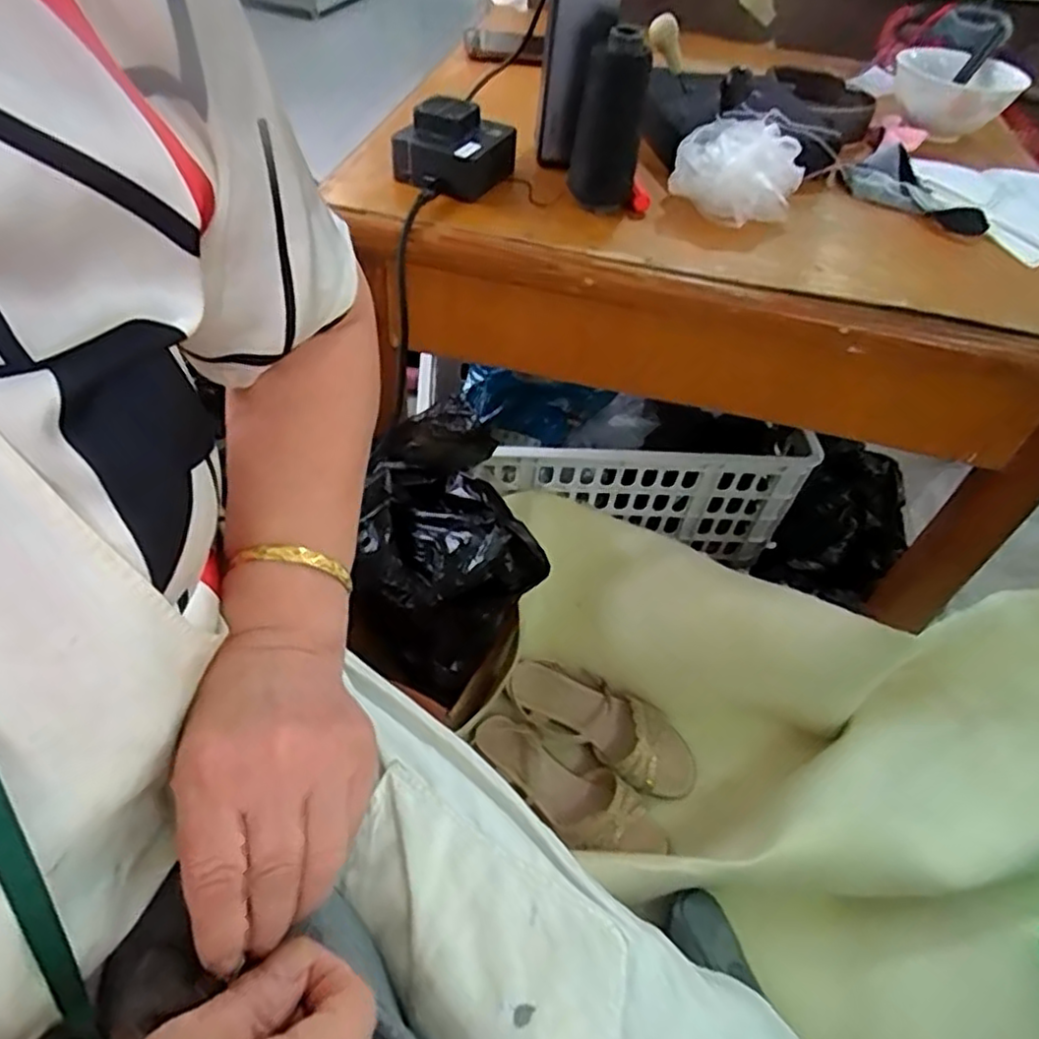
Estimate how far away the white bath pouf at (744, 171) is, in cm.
52.7
